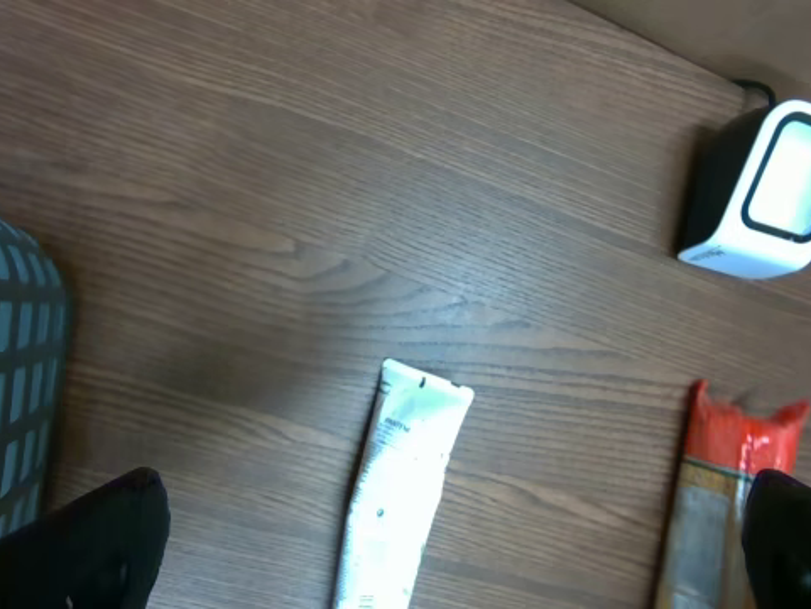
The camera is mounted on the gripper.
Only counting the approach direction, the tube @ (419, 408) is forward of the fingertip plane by 249 millimetres.
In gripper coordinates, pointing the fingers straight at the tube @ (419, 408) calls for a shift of 20 millimetres to the left and 165 millimetres down.
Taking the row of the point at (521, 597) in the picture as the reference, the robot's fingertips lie above it.
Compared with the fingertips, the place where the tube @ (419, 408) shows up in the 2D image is higher.
